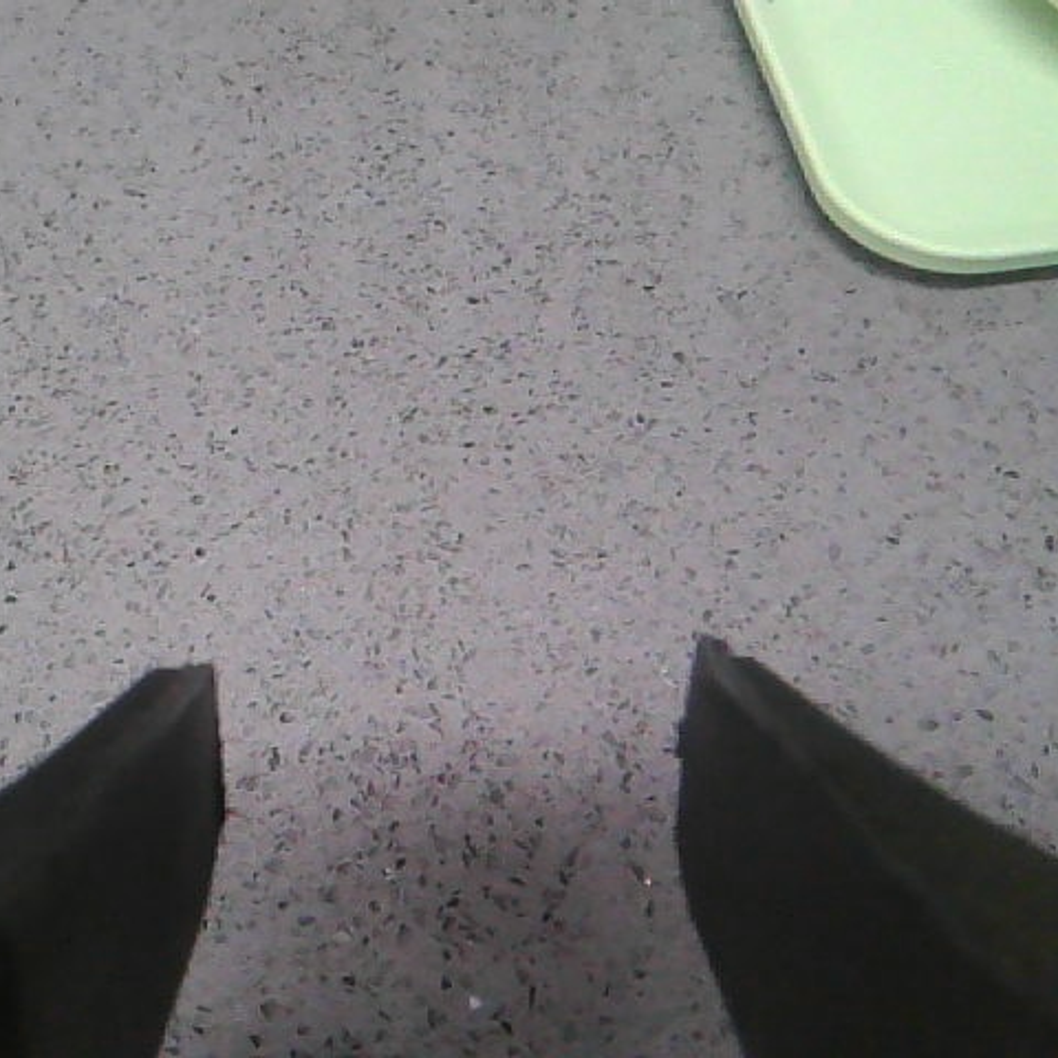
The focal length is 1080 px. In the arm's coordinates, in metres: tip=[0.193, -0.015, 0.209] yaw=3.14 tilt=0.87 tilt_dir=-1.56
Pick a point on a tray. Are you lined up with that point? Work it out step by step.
Tray: at (970, 133)
Spot straight below the gripper: (428, 922)
Offset right in the picture ≈ 0.144 m
Offset up in the picture ≈ 0.205 m
Picture right, in the arm's axes = (cos(yaw), sin(yaw)) = (cos(3.14), sin(3.14)) = (-1.000, 0.002)
Picture up, in the arm's axes = (-sin(yaw), cos(yaw)) = (-0.002, -1.000)
Move = offset right · picture right + offset up · picture up = 0.144 · (-1.000, 0.002) + 0.205 · (-0.002, -1.000) = (-0.144, -0.205) m
New position = tip + move = (0.193, -0.015) + (-0.144, -0.205) = (0.049, -0.220) m
Distance to move = √((-0.144)² + (-0.205)²) = 0.251 m
Lined up (within 0.02 m)? 0.251 ≥ 0.02, so no
